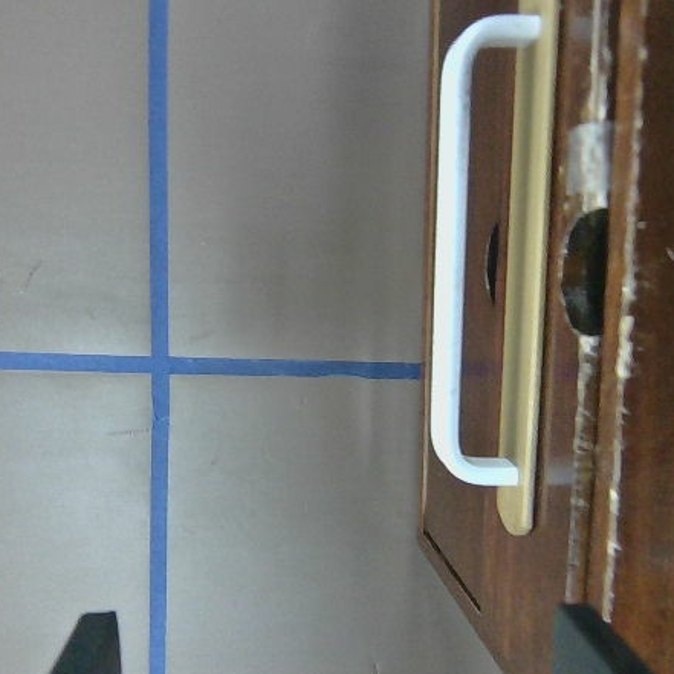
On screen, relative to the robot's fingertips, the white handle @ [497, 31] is higher.
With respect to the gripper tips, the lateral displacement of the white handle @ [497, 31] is 2.5 in to the right.
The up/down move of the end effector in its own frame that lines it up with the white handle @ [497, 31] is 6.5 in up.
